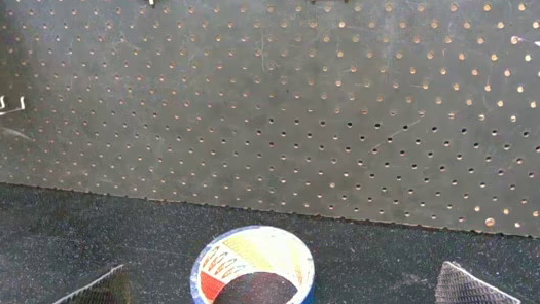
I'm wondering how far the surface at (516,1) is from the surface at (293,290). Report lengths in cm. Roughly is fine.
Approximately 29 cm.
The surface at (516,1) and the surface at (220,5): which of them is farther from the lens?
The more distant is the surface at (220,5).
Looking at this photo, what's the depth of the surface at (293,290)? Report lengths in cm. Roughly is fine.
Estimated at 28 cm.
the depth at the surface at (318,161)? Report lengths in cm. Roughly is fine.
Roughly 35 cm from the viewpoint.
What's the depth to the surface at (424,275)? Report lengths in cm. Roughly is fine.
29 cm from the camera.
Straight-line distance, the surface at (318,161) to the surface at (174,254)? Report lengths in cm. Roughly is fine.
That's roughly 17 cm.
